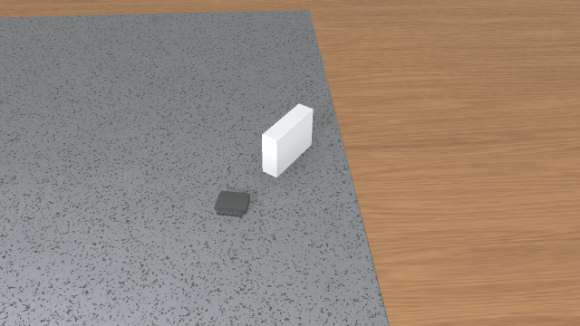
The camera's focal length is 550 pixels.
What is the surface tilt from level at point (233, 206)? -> 6 deg
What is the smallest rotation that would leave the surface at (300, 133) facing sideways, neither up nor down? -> 0 deg
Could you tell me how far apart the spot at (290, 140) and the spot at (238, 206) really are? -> 111mm
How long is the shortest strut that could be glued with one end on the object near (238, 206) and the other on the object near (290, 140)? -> 49mm
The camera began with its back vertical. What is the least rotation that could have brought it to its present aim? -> 40 deg
